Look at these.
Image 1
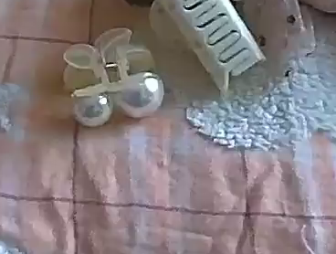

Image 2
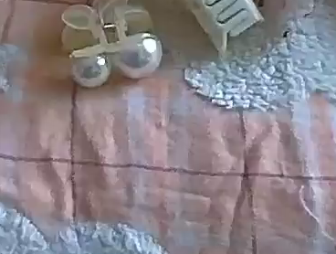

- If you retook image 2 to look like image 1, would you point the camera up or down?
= up
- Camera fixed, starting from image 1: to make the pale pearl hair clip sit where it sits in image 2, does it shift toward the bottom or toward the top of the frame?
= toward the top
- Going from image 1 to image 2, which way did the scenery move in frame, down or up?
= up
